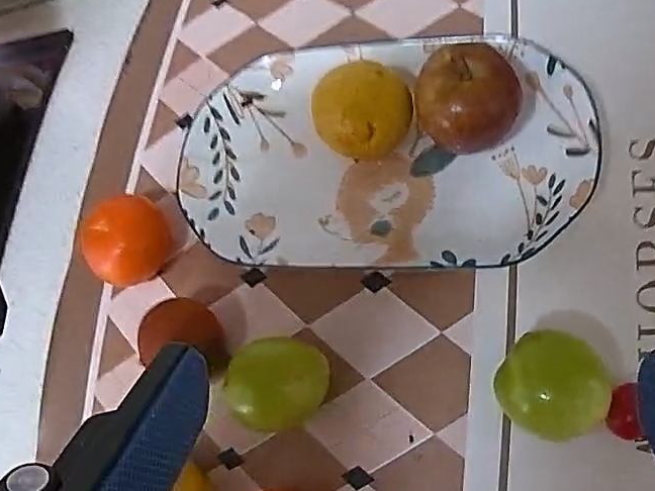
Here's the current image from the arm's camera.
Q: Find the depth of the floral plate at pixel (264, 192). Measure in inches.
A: approx. 16.2 in
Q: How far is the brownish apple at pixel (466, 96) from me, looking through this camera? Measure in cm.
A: approx. 35.2 cm
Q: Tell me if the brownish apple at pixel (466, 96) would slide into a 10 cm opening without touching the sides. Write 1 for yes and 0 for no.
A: 1
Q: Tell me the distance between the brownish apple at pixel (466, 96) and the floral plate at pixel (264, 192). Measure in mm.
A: approx. 155 mm
